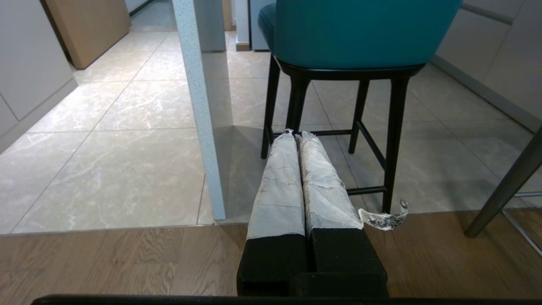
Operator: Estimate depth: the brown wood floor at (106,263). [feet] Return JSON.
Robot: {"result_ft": 2.7}
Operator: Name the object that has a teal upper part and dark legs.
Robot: A chair or bar stool
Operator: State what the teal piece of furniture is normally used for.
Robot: Sitting on
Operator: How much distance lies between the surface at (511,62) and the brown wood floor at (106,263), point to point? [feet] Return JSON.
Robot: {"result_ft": 6.6}
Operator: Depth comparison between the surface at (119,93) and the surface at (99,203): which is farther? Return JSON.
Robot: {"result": "surface at (119,93)"}
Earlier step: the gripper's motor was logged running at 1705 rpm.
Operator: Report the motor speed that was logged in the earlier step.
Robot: The gripper's motor was logged running at 1705 rpm.
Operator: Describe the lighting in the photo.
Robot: Fairly even indoor lighting, brighter on the left tiles
